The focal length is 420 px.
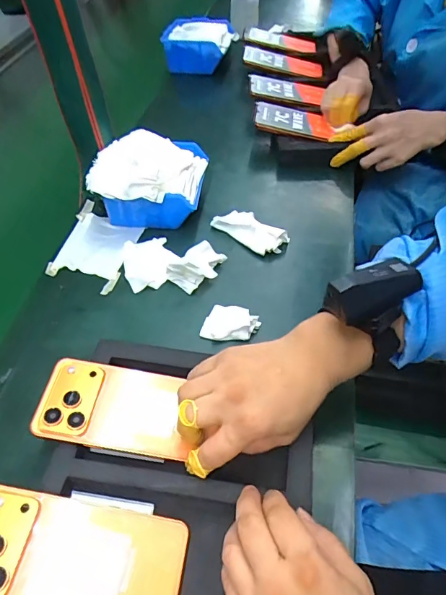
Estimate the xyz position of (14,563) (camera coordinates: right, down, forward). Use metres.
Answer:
(-0.149, 0.190, 0.299)

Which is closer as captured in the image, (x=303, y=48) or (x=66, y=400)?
(x=66, y=400)

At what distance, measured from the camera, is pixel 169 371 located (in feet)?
1.35

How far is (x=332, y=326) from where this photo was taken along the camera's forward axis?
1.130ft

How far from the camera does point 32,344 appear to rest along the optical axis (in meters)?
0.47

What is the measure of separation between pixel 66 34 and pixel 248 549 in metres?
0.53

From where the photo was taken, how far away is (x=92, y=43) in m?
2.09

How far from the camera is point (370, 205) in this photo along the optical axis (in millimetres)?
850

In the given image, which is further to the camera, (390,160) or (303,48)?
(303,48)

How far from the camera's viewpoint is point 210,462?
12.75 inches

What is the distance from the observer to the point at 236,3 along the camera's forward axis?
2.996ft

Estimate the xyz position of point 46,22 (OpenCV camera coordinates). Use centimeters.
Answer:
(-19.2, -29.9, 45.5)

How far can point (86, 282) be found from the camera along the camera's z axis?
524 mm

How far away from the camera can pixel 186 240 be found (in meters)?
0.57

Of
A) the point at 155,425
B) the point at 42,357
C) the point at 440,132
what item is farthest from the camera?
the point at 440,132

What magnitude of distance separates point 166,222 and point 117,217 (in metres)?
0.07

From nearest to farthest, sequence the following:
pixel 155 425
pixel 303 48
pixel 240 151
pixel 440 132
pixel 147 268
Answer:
pixel 155 425, pixel 147 268, pixel 440 132, pixel 240 151, pixel 303 48

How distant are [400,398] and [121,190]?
0.49 metres

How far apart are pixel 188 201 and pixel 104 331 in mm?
195

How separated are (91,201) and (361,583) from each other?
21.35 inches

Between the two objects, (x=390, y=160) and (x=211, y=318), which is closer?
(x=211, y=318)

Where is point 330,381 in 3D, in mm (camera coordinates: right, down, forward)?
(87, 68, 338)

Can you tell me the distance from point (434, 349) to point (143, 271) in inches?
13.24
